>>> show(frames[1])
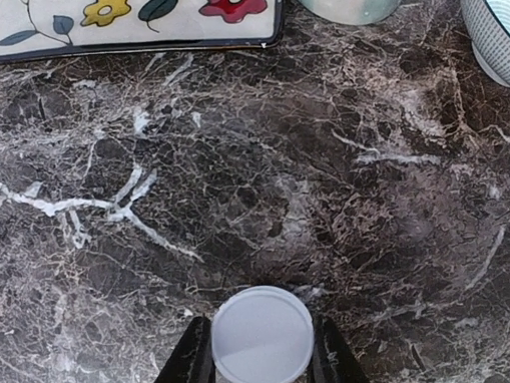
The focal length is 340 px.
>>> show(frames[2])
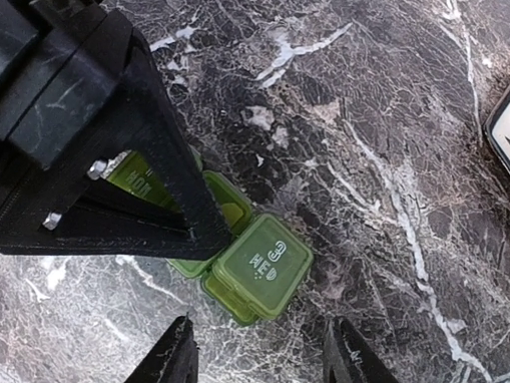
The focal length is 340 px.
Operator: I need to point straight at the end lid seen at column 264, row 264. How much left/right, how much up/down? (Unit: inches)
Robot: Right: 0.0 inches / up: 0.1 inches.
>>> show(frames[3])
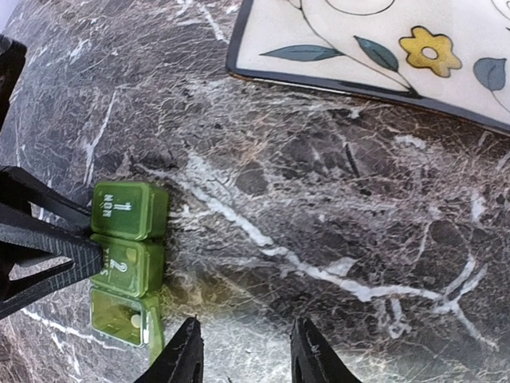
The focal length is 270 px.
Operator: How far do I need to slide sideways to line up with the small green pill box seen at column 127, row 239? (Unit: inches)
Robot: Left: 2.4 inches.
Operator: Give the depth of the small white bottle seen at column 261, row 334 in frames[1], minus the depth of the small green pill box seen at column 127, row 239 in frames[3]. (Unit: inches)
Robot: -1.6 inches.
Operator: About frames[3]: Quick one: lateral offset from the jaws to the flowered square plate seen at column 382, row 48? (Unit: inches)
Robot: Right: 2.6 inches.
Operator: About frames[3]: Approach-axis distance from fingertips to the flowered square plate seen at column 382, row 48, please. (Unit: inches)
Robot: 2.7 inches.
